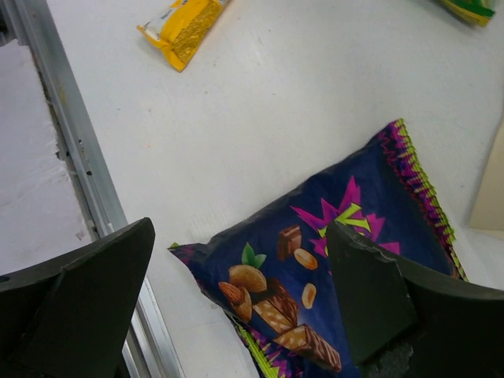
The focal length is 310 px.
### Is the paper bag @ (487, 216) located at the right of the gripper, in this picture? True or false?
True.

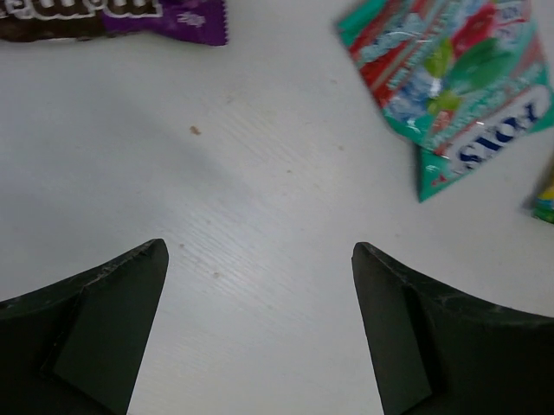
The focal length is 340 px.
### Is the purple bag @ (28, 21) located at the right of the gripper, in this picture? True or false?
False.

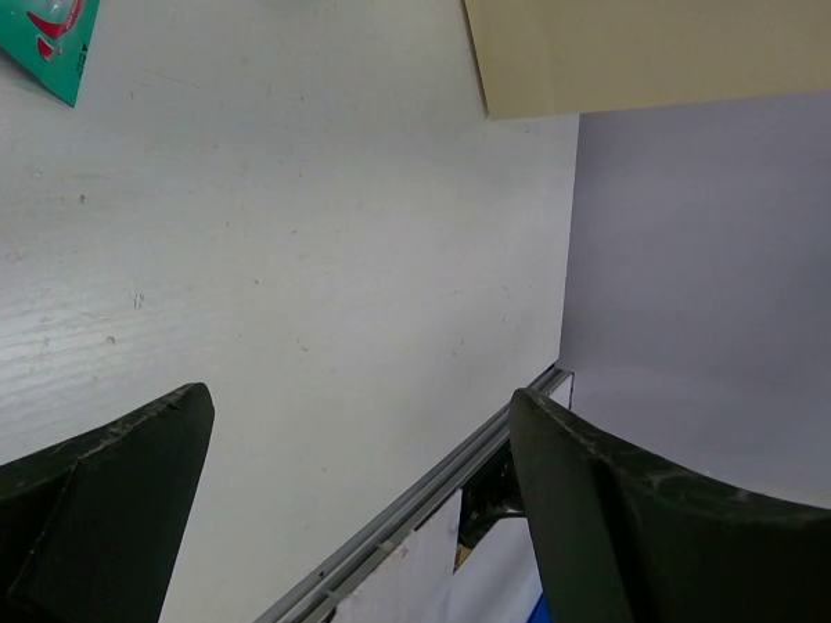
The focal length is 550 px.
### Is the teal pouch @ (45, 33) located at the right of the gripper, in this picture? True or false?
False.

